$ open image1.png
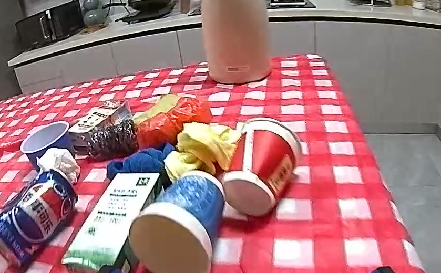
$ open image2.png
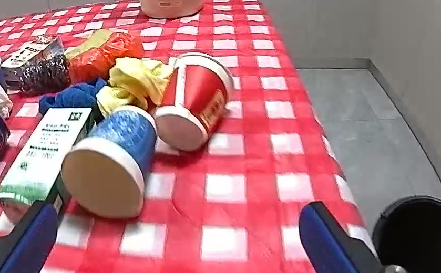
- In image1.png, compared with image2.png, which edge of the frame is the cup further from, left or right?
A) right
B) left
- B
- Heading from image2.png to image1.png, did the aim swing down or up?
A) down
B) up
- B
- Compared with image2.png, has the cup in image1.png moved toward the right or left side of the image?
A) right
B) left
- A
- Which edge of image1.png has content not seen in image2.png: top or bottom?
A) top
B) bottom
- A
